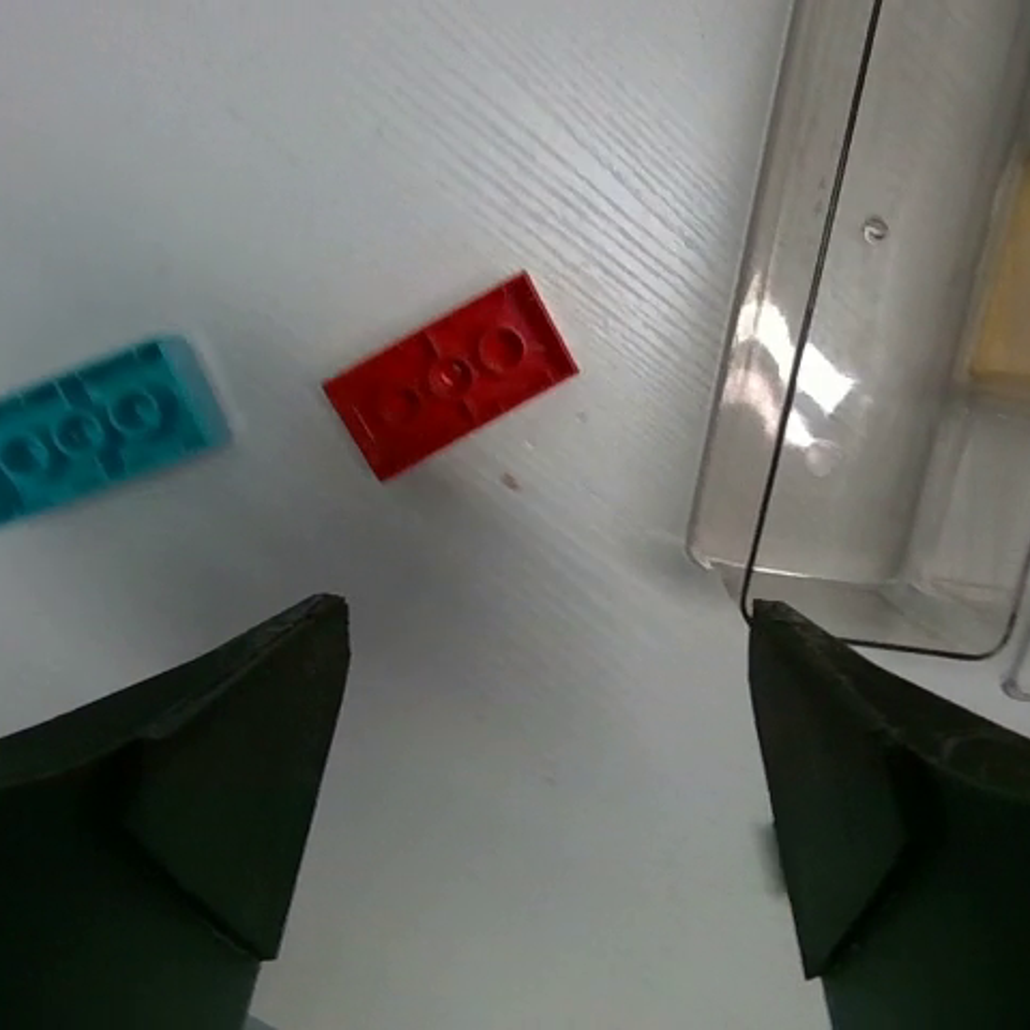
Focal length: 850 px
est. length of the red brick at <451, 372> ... 65 millimetres
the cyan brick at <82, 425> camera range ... 225 millimetres
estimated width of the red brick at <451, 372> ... 32 millimetres
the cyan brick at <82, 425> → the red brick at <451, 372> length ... 100 millimetres
